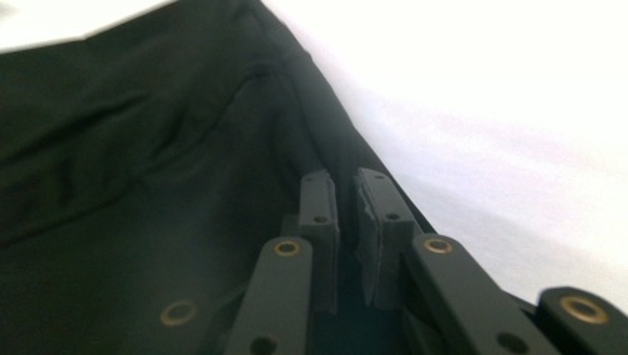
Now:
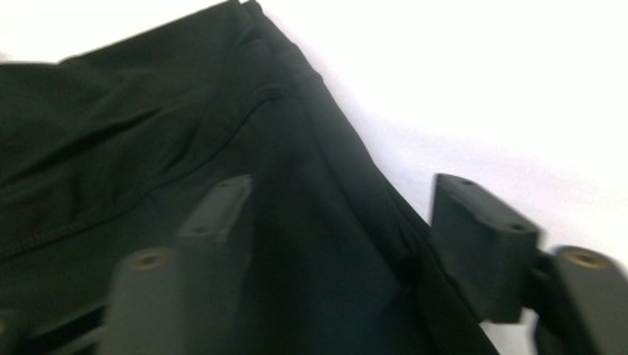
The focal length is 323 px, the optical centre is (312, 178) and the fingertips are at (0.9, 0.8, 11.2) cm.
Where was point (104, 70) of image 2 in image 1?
[99, 53]
